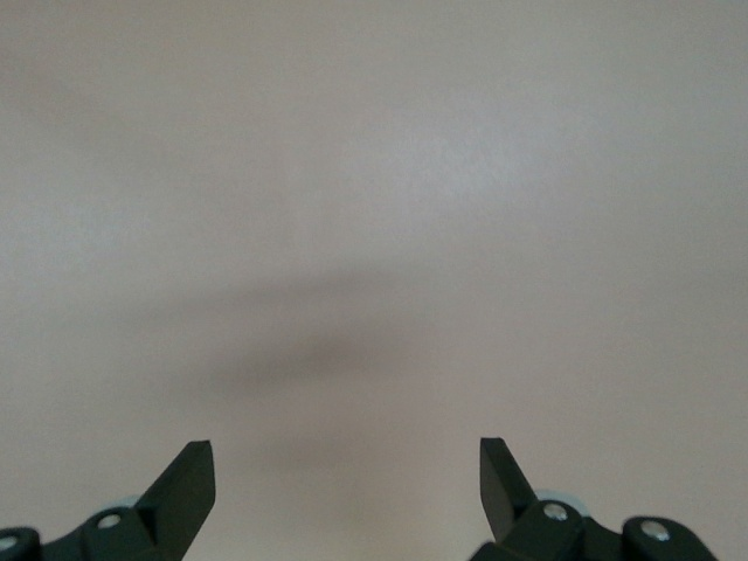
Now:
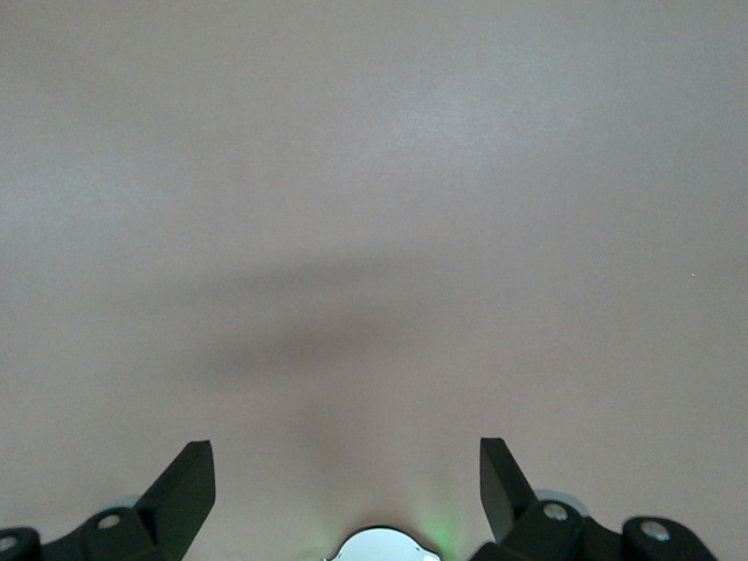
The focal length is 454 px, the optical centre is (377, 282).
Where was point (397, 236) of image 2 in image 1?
[448, 303]
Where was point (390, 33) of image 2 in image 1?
[443, 96]
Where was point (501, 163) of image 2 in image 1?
[558, 227]
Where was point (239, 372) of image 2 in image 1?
[275, 446]
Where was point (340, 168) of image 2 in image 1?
[389, 232]
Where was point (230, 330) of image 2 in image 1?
[267, 401]
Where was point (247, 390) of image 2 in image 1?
[283, 466]
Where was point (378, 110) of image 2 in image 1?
[429, 173]
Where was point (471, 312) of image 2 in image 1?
[526, 382]
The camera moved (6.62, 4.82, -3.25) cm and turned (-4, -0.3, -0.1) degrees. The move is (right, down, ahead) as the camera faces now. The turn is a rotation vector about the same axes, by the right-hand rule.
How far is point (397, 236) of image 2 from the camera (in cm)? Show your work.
Same point in image 1: (448, 303)
Lens distortion: small
Without the rotation = (448, 303) rotated by (4, 0.3, 0.1) degrees = (450, 271)
Disparity in x = 450 - 397 = 53 px
Pixels from centre = 450 - 377 = 73 px
Depth = (focal length × move right - pixels from centre × move ahead) / disparity = (454 × 6.62 - 73 × (-3.25)) / 53 = (3005.48 - (-237.25)) / 53 = 3242.73 / 53 = 61.2 cm
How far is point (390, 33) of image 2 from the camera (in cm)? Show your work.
Same point in image 1: (443, 96)
Lens distortion: small
Without the rotation = (443, 96) rotated by (4, 0.3, 0.1) degrees = (448, 58)
Disparity in x = 448 - 390 = 58 px
Pixels from centre = 448 - 377 = 71 px
Depth = (focal length × move right - pixels from centre × move ahead) / disparity = (454 × 6.62 - 71 × (-3.25)) / 58 = (3005.48 - (-230.75)) / 58 = 3236.23 / 58 = 55.8 cm
